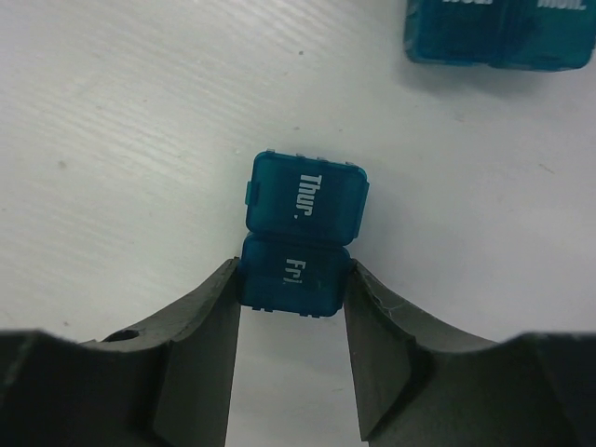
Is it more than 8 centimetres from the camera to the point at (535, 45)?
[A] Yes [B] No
[A]

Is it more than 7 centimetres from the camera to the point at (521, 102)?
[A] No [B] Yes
[B]

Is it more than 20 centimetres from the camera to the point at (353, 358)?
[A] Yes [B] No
[B]

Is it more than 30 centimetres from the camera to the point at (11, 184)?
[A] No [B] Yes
[A]

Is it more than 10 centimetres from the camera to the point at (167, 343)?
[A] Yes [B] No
[B]

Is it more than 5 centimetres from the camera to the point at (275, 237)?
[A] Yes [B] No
[A]

